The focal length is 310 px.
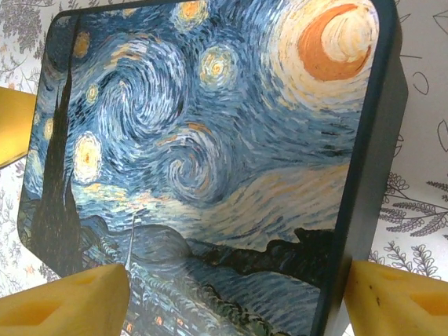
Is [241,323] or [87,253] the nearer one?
[241,323]

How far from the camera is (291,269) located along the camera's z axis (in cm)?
8.1

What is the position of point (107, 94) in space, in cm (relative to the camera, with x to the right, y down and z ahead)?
(-5.0, -3.1, 13.1)

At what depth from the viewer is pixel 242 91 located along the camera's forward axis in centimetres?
9.2

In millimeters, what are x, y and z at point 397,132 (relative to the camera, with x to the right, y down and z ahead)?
(72, -14, 124)

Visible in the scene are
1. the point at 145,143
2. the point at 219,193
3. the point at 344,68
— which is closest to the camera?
the point at 344,68

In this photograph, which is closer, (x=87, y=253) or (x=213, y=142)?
(x=213, y=142)

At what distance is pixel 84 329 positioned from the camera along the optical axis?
71mm

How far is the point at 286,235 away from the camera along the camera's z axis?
0.082 meters

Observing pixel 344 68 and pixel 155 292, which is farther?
pixel 155 292

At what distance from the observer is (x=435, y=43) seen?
126 millimetres

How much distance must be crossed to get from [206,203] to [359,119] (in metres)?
0.051

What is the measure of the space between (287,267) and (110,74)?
0.105 m

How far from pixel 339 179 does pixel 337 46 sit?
0.034 m

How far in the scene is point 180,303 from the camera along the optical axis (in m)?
0.103

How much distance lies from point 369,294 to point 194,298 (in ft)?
0.172

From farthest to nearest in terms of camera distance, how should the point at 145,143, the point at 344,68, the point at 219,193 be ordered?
the point at 145,143
the point at 219,193
the point at 344,68

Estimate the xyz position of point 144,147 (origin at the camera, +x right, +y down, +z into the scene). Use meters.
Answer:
(-0.030, -0.008, 0.116)

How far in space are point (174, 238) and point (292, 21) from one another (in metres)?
0.077

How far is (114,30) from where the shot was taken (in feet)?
0.427

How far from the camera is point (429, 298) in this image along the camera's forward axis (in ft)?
0.237

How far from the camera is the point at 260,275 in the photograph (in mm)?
86

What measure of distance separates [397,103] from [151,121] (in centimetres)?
8.7
